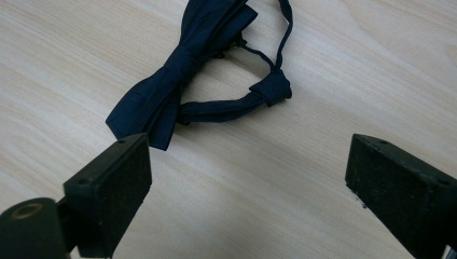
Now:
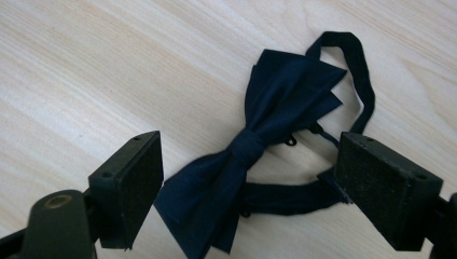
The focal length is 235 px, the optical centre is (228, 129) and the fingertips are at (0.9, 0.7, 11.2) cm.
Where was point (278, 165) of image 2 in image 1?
[219, 87]
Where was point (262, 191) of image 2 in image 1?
[201, 105]
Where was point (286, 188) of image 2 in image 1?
[222, 102]
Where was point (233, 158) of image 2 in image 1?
[168, 71]
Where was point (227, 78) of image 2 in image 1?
[170, 15]
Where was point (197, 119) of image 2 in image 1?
[146, 53]
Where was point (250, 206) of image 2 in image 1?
[186, 115]
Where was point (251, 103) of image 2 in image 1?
[185, 23]
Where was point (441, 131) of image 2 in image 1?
[366, 44]
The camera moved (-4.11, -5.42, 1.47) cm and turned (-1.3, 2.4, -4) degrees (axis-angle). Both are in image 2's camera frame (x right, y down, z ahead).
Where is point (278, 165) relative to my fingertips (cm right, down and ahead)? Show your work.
In image 1: (219, 87)
Lens distortion: small
With the camera's turn undone = (219, 87) rotated by (1.3, -2.4, 4) degrees = (212, 81)
Disparity in y = 81 - 165 = -84 px
Pixels from centre = 81 - 129 = -48 px
Depth = (focal length × move down - pixels from centre × move ahead) / disparity = (235 × (-5.42) - (-48) × 1.47) / (-84) = (-1273.7 - (-70.56)) / (-84) = -1203.14 / (-84) = 14.3 cm
Right of the camera = (x - centre x) × depth / focal length = (278 - 228) × 14.3 / 235 = 3.0 cm
Down from the camera = (y - centre y) × depth / focal length = (165 - 129) × 14.3 / 235 = 2.2 cm
Offset = (right, down, depth) - fingertips = (3.0, 2.2, 14.3) - (0.9, 0.7, 11.2) = (2.1, 1.5, 3.1) cm
If I closed now, would that point be between the fingertips? no
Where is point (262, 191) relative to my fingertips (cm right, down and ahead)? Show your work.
In image 1: (201, 105)
Lens distortion: small
With the camera's turn undone = (201, 105) rotated by (1.3, -2.4, 4) degrees = (193, 97)
Disparity in y = 97 - 191 = -94 px
Pixels from centre = 97 - 129 = -32 px
Depth = (focal length × move down - pixels from centre × move ahead) / disparity = (235 × (-5.42) - (-32) × 1.47) / (-94) = (-1273.7 - (-47.04)) / (-94) = -1226.66 / (-94) = 13.0 cm
Right of the camera = (x - centre x) × depth / focal length = (262 - 228) × 13.0 / 235 = 1.9 cm
Down from the camera = (y - centre y) × depth / focal length = (191 - 129) × 13.0 / 235 = 3.4 cm
Offset = (right, down, depth) - fingertips = (1.9, 3.4, 13.0) - (0.9, 0.7, 11.2) = (1.0, 2.7, 1.8) cm
If I closed now, would that point be between the fingertips? no
